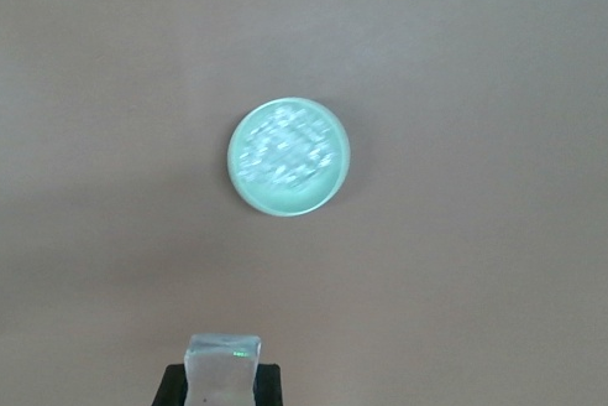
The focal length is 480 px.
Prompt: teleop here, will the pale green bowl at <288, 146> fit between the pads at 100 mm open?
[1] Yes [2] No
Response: 2

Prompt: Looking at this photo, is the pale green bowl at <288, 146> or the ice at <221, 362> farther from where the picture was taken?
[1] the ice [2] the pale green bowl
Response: 2

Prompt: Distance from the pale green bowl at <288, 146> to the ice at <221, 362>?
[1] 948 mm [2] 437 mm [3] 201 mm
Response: 2

